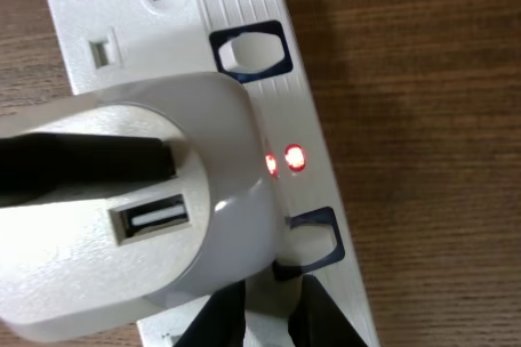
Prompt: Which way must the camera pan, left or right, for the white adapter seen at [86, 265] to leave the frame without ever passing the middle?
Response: right

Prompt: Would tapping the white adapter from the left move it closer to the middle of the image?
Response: yes

